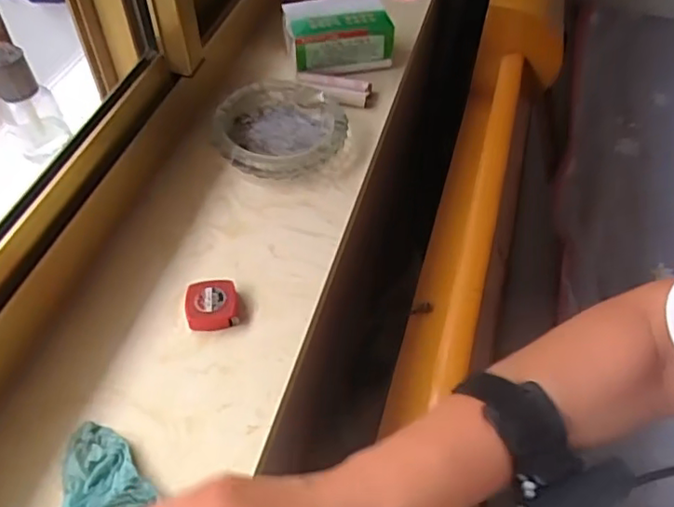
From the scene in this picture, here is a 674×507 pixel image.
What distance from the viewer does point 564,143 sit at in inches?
56.22

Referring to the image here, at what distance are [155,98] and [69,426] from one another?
354 mm

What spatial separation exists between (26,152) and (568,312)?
3.454 feet

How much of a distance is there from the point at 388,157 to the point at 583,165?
19.24 inches

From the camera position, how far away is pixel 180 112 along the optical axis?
0.697 metres

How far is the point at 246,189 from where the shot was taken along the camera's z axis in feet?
2.269

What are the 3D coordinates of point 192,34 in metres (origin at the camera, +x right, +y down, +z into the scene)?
(-0.160, -0.242, 0.681)

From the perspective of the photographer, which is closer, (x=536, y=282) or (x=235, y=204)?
(x=235, y=204)

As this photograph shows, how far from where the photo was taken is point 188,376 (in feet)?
1.756

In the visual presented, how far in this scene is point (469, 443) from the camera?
32.9cm

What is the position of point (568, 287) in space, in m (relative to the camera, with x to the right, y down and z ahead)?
(0.483, 0.071, 1.282)

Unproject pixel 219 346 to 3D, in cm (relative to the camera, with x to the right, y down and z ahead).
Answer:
(-10.7, 8.4, 55.6)

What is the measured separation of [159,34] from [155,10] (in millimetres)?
25

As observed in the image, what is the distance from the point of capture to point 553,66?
1074 millimetres

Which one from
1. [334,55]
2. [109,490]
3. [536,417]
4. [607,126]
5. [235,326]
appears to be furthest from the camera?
[607,126]

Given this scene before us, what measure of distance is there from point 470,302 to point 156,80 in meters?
0.414

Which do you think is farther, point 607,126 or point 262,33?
point 607,126

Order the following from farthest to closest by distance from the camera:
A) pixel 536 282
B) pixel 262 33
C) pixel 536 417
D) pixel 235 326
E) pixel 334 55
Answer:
pixel 536 282 > pixel 262 33 > pixel 334 55 > pixel 235 326 > pixel 536 417

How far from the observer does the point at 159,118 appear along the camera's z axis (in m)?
0.678

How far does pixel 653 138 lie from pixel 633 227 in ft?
1.091

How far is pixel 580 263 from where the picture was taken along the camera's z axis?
1295 millimetres

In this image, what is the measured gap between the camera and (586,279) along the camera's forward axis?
130.2 cm
